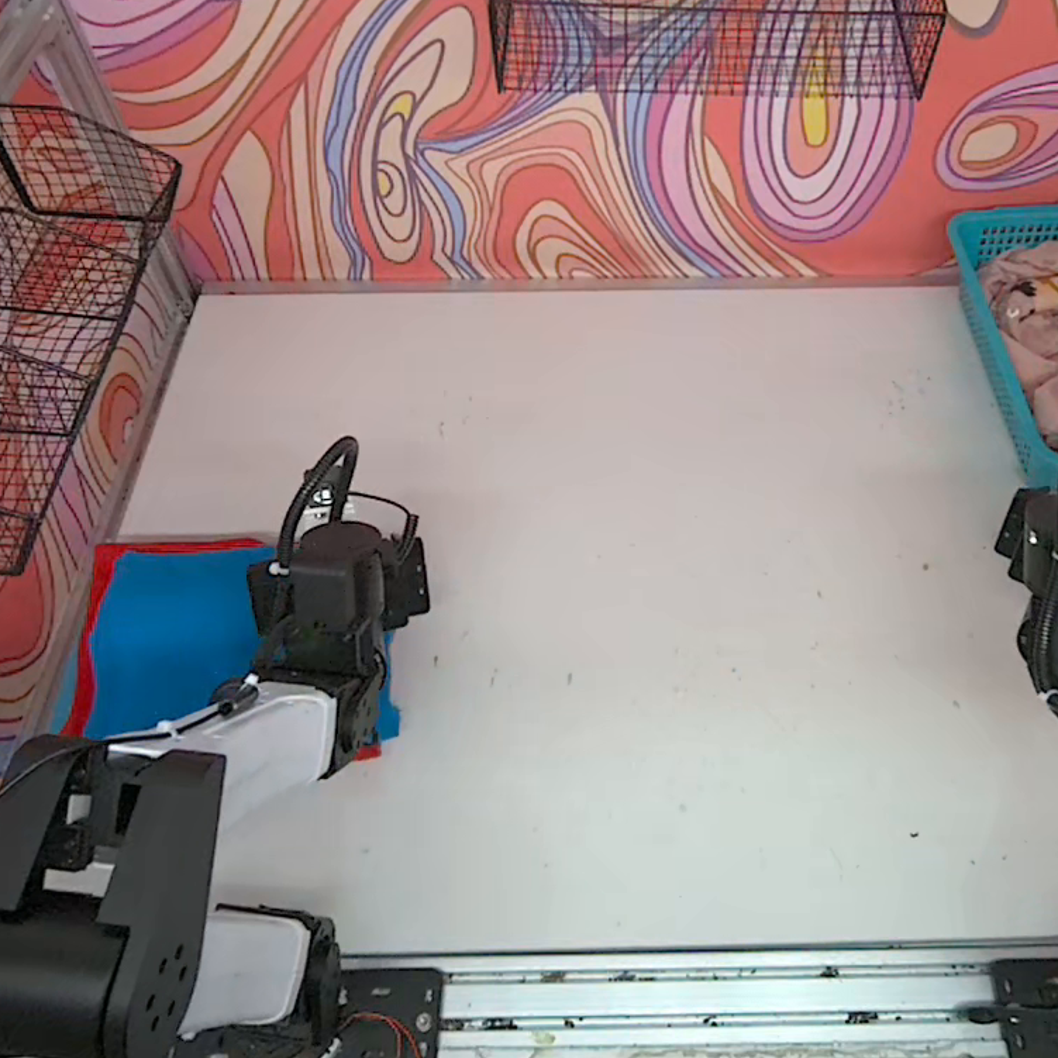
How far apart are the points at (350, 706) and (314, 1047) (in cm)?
21.9
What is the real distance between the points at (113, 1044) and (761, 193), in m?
0.987
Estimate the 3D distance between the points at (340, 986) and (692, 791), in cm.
30.7
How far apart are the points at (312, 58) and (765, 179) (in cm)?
50.7
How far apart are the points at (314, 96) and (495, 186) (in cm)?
21.4
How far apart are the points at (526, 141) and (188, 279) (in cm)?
46.0
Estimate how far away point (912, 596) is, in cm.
98.7
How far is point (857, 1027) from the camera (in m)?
0.760
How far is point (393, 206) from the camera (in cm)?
119.6
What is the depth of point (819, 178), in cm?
118.5
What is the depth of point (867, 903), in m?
0.818
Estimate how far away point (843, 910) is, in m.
0.818
